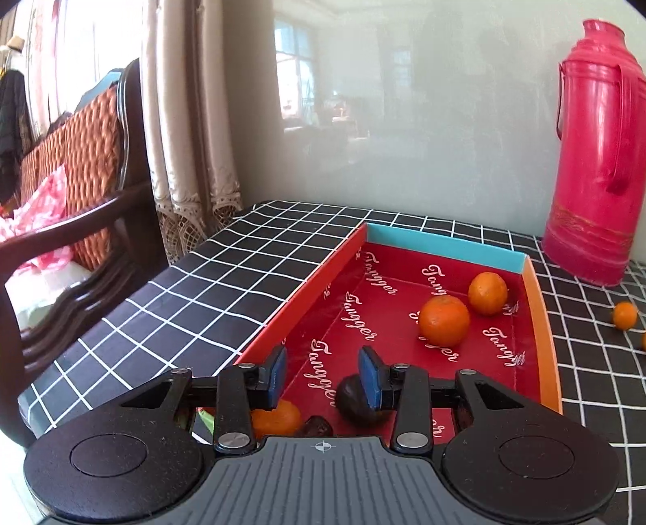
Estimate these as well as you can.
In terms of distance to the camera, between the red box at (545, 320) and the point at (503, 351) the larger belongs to the point at (503, 351).
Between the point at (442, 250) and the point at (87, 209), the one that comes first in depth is the point at (442, 250).
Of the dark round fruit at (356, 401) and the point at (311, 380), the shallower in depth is the dark round fruit at (356, 401).
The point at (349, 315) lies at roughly 0.260 m from the camera.
